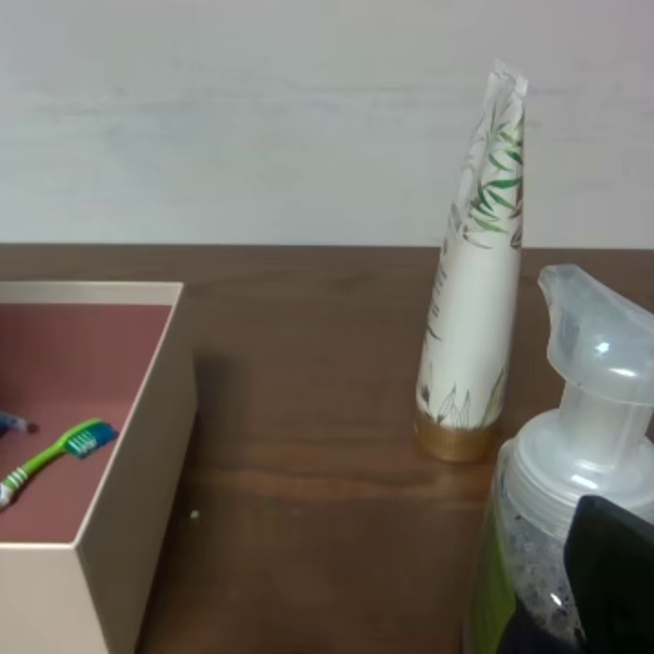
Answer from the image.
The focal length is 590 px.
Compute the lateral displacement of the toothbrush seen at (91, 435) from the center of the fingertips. 11.3 cm left
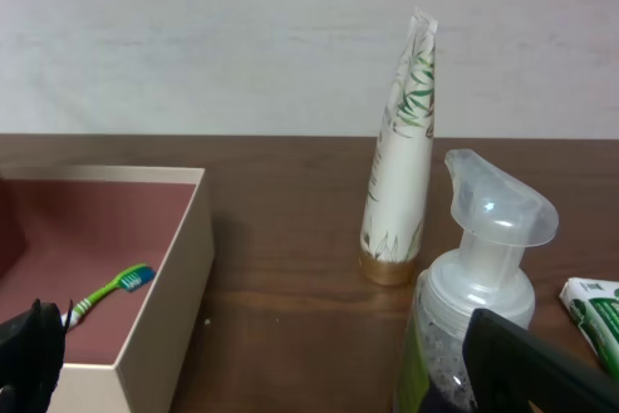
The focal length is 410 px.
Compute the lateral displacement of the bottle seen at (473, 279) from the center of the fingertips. 8.4 cm right
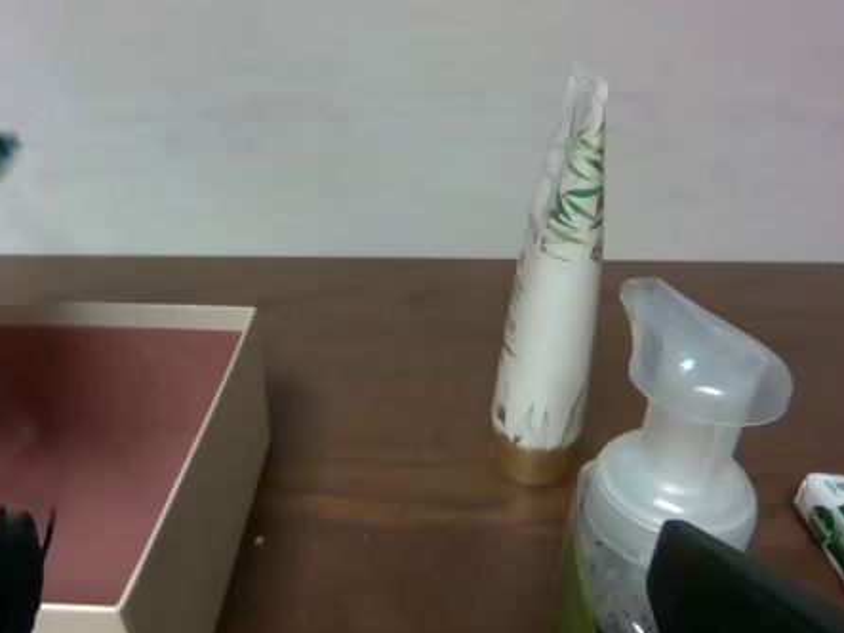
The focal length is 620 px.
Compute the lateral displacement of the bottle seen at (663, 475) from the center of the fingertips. 8.4 cm right
